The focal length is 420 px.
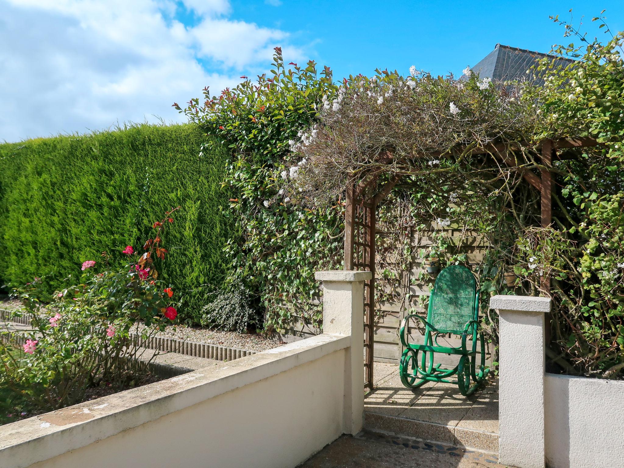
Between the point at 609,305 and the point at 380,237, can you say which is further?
the point at 380,237

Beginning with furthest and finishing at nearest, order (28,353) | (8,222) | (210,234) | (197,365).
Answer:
(8,222) > (210,234) > (197,365) > (28,353)

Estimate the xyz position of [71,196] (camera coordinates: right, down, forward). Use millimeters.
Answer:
(-4252, -661, 7395)

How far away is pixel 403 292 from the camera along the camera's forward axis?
14.9 feet

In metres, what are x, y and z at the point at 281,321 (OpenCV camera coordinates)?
(-0.39, 1.09, 5.22)

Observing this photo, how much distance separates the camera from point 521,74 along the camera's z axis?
641cm

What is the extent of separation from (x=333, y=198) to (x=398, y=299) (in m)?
1.44

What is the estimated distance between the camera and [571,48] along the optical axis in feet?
8.46

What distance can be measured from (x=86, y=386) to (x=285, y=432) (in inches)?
62.9

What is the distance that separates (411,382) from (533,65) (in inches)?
104

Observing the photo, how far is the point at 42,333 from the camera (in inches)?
113

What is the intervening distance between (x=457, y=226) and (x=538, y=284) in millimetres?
1413

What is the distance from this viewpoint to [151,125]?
6703mm

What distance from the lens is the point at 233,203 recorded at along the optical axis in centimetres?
562

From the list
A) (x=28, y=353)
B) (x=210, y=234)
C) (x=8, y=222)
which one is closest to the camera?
(x=28, y=353)

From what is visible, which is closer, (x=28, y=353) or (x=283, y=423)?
(x=283, y=423)

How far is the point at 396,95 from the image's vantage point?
10.1ft

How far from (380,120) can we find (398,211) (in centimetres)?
166

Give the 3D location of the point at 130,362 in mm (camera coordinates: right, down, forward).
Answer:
(-1516, 1070, 3490)

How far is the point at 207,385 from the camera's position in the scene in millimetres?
1877

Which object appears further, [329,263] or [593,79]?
[329,263]

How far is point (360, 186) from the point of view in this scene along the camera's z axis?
349cm

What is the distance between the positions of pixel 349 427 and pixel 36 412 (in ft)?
6.90
